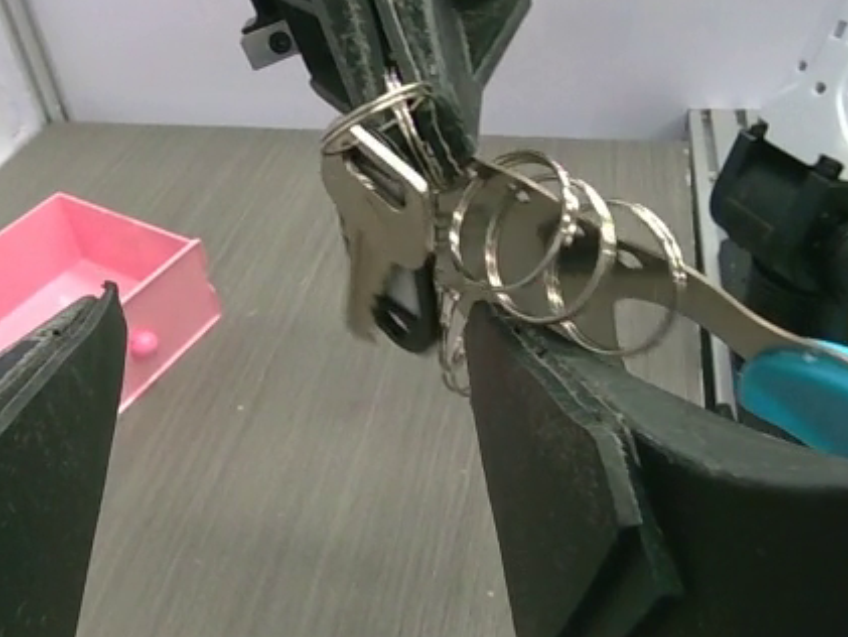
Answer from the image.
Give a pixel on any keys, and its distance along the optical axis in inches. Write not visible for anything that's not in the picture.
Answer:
(379, 261), 5 inches
